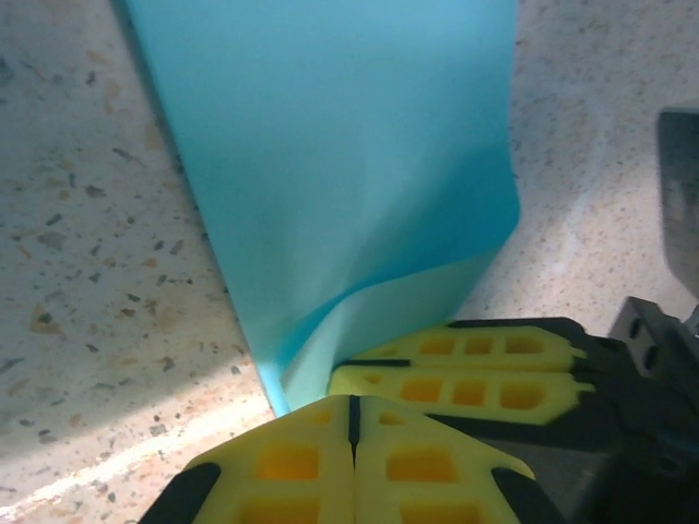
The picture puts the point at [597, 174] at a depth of 18.4 cm.
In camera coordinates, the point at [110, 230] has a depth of 7.2 cm.
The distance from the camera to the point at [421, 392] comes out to 11.0 cm.
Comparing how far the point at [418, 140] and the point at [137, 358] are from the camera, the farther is the point at [418, 140].
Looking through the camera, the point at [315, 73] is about 8.4 cm away.
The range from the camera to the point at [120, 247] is 7.4 cm.
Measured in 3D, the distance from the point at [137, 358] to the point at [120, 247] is 2.5 cm.
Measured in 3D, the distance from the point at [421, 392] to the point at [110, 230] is 8.1 cm.
